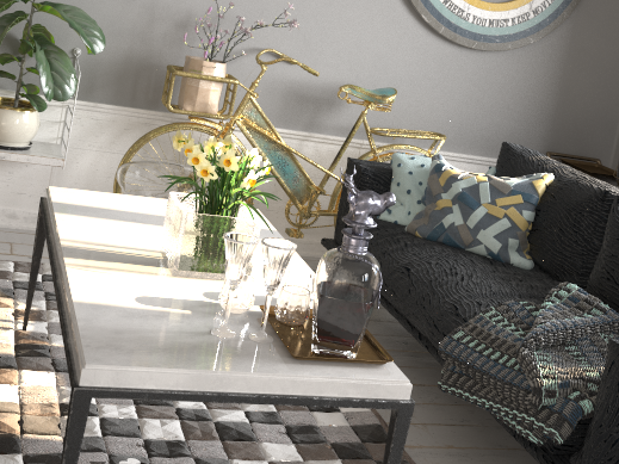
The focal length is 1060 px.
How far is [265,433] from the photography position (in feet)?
10.4

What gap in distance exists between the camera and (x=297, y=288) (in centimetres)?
262

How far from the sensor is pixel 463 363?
3166 mm

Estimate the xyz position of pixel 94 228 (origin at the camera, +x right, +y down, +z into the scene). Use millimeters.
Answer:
(-611, -15, 3094)

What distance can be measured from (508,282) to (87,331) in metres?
1.82

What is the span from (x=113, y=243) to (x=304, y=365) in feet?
2.79

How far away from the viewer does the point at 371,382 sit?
7.73 ft

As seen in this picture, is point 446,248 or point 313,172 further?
point 313,172

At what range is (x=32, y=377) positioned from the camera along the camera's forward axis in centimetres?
326

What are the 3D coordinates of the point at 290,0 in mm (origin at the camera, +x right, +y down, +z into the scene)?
(-93, -1064, 4805)

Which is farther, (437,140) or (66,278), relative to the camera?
(437,140)

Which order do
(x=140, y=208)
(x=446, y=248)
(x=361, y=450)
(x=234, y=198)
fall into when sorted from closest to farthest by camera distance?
(x=234, y=198) < (x=361, y=450) < (x=140, y=208) < (x=446, y=248)

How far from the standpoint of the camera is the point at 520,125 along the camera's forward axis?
5.33 m

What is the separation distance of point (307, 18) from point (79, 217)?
2036mm

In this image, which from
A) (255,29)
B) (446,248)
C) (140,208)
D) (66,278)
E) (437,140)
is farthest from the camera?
(437,140)

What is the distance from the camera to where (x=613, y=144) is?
217 inches

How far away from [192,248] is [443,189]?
163cm

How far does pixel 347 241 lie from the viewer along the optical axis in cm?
240

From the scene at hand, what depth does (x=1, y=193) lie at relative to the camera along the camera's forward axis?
185 inches

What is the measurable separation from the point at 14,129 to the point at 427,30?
6.46 ft

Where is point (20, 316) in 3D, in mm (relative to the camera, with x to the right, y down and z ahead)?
(-966, 275, 3706)

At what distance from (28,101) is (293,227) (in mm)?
1375

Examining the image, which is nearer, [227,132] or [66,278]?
[66,278]
